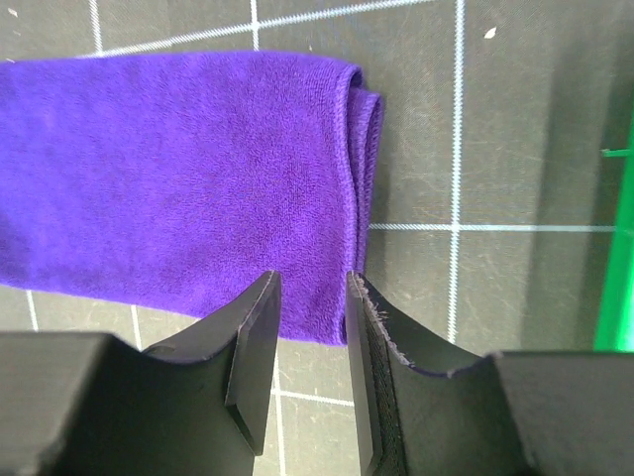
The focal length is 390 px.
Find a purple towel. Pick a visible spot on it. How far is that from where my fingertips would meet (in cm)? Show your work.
Where the fingertips would meet: at (311, 284), depth ≈ 14.9 cm
Purple towel: at (165, 178), depth ≈ 22.5 cm
Ahead = object depth − fingertip depth = 22.5 − 14.9 = 7.6 cm
Right of the fingertips ≈ -8.6 cm
Down from the fingertips ≈ -5.3 cm
Total distance = √(ahead² + right² + down²) = √(7.6² + (-8.6)² + (-5.3)²) = 12.6 cm
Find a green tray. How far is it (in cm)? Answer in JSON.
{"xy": [615, 329], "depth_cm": 15.4}
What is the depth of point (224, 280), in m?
0.222
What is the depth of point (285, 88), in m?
0.185
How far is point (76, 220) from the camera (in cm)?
25.3
